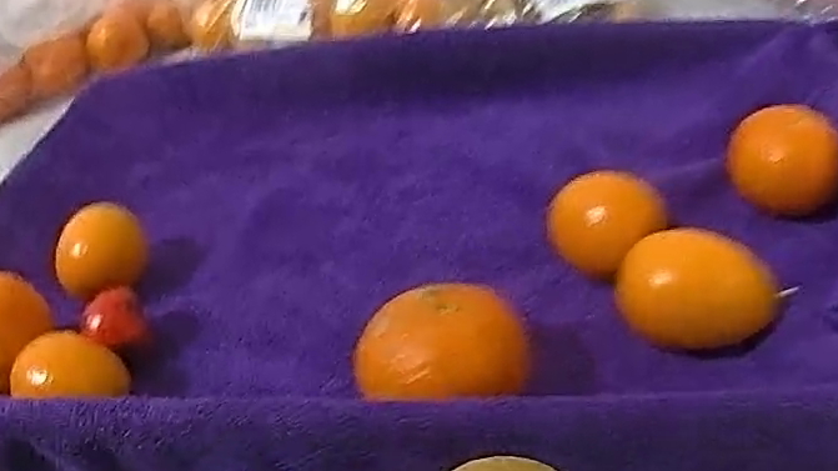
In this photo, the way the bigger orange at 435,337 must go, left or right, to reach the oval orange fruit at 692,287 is right.
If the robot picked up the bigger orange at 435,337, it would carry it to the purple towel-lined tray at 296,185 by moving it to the left in the frame.
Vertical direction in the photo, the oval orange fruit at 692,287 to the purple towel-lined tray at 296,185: up.
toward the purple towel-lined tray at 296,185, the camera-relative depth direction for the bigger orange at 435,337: farther
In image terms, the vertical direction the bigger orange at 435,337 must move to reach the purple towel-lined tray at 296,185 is up.
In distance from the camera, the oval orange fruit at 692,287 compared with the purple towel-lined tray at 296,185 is closer.
